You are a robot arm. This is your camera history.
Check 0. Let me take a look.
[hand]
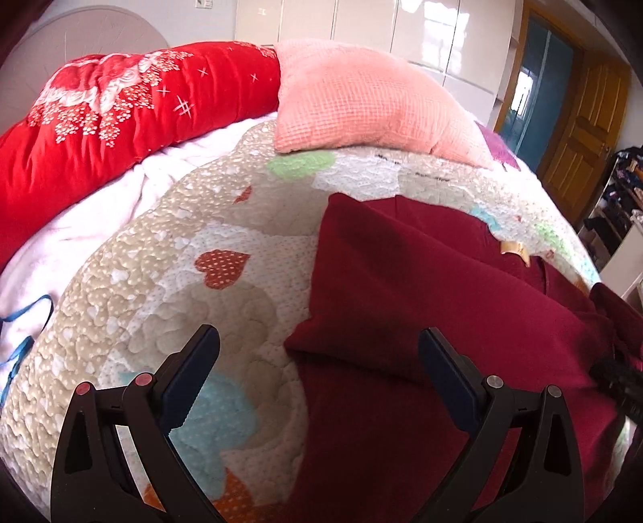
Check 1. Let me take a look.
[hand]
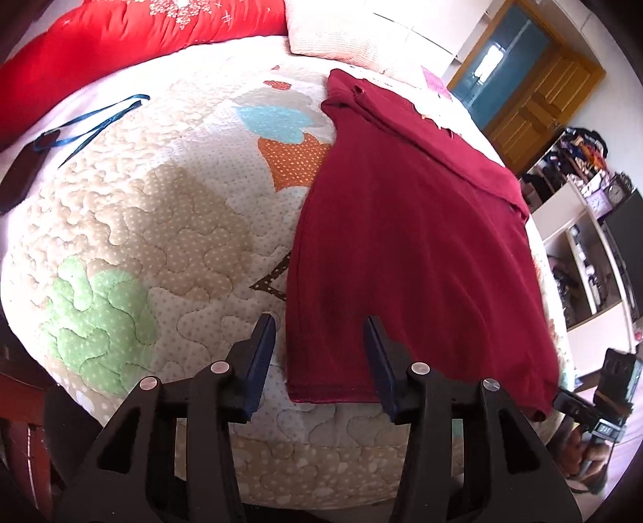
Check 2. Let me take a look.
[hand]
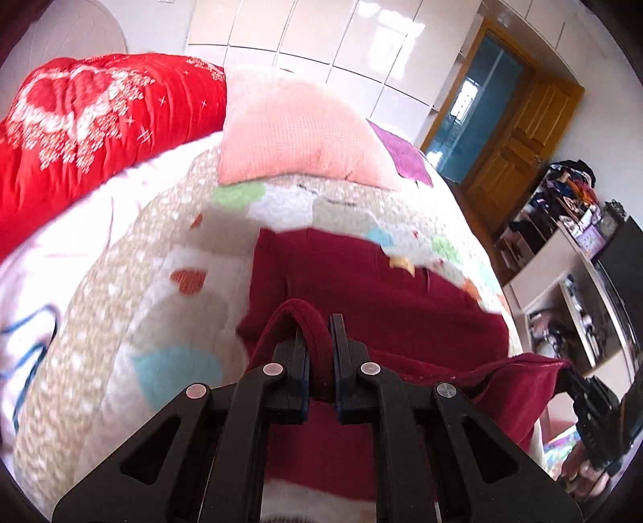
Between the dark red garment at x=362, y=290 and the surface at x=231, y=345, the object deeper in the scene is the dark red garment at x=362, y=290.
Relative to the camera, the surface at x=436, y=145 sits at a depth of 259.2cm.
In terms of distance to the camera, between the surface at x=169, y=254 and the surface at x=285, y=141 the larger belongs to the surface at x=285, y=141.
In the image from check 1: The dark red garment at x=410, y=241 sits 19.8cm from the camera.
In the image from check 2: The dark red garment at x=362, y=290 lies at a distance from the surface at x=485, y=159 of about 318.8cm.
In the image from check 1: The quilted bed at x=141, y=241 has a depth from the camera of 12.6cm.
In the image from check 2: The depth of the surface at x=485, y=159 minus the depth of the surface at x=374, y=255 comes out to 200.3cm.
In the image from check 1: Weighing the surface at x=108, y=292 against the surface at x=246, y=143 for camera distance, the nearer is the surface at x=108, y=292.
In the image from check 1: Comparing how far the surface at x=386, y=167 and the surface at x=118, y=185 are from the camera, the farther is the surface at x=386, y=167.
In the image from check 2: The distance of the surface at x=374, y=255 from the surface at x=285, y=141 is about 24.6cm.
